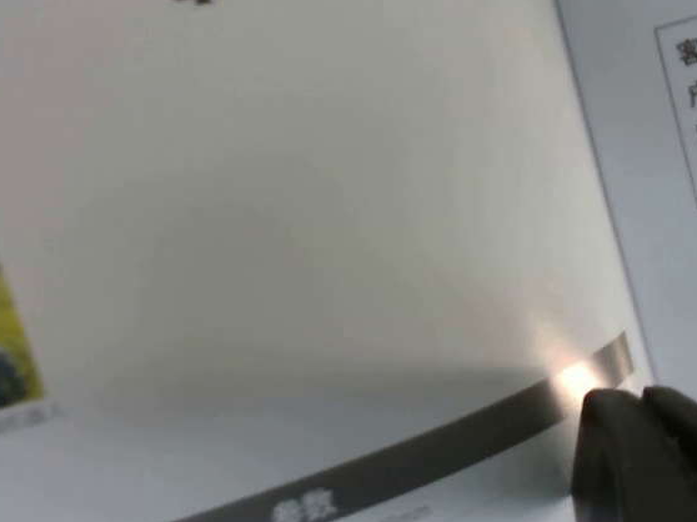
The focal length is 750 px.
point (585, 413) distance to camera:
11.0 cm
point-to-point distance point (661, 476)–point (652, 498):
0.5 cm
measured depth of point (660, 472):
8.7 cm
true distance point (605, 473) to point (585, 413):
1.3 cm
